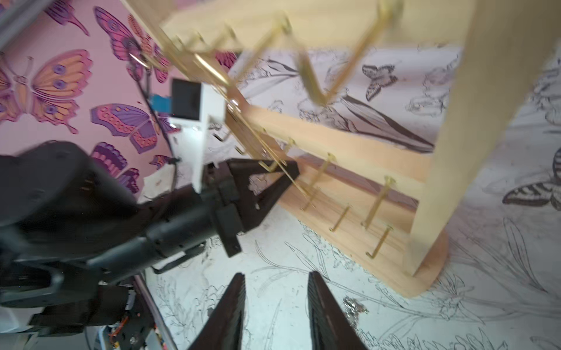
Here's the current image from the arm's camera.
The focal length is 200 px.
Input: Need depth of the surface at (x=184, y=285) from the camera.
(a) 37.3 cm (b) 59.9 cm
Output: (a) 37.3 cm
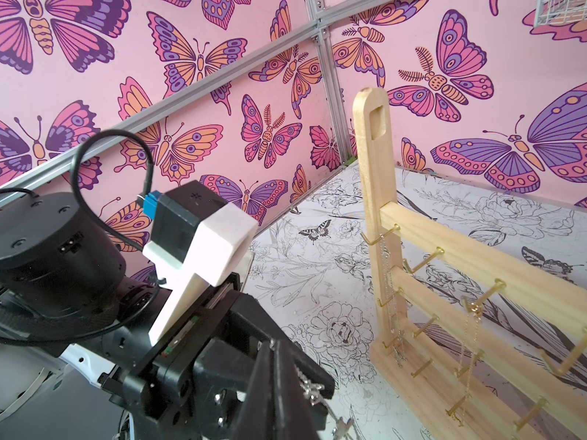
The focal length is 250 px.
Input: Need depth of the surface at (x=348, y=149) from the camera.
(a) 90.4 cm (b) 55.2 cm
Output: (a) 90.4 cm
